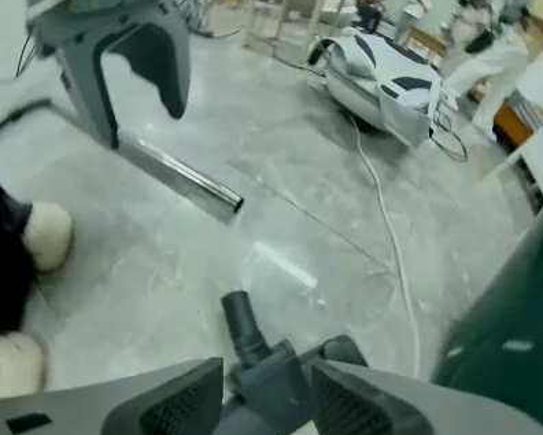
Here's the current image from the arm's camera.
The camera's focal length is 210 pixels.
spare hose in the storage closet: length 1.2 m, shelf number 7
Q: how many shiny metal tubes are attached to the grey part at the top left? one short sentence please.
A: there is one shiny metal tube.
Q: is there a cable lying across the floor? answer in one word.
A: yes
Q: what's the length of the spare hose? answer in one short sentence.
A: the spare hose is 1.2 m long.
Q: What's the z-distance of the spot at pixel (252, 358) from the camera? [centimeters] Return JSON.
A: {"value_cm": 19.9}
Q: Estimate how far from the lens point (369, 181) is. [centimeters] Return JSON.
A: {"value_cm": 48.5}
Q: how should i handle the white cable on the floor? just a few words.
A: lift it gently, don't yank it
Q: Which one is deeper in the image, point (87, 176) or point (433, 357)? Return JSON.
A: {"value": "point (87, 176)"}
